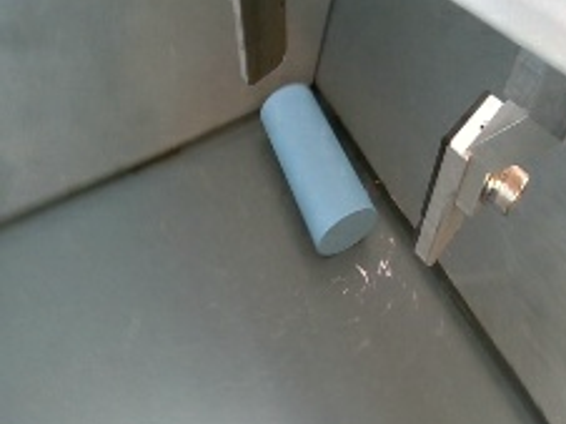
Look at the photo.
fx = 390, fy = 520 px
> How wide does the hand have to open to take the peg at (x=316, y=166)? Reply in plain English.
The width of the peg at (x=316, y=166) is 4.1 cm.
> Find the depth of the peg at (x=316, y=166). Reply in plain English.
The peg at (x=316, y=166) appears at a camera distance of 25.6 cm.
